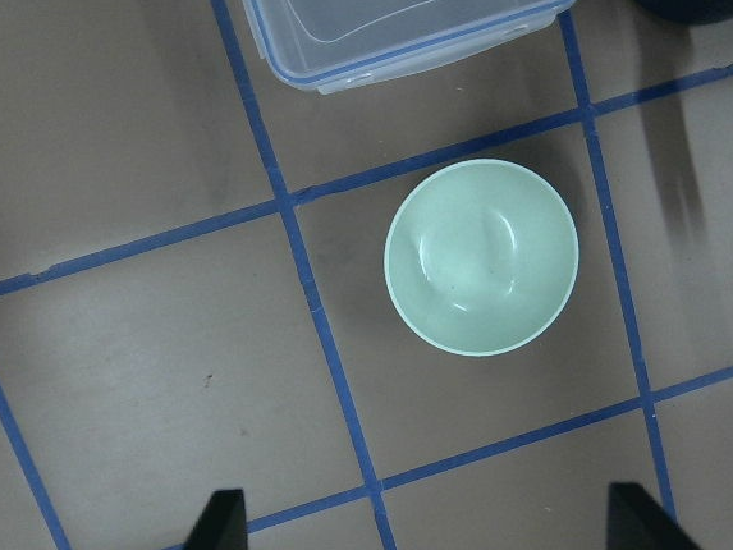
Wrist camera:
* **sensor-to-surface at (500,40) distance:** 0.375 m
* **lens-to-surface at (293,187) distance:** 0.443 m
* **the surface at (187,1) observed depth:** 0.419 m
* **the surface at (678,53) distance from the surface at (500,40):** 0.172 m
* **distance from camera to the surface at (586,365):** 0.480 m
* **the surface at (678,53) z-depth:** 0.449 m
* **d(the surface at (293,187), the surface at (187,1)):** 0.146 m
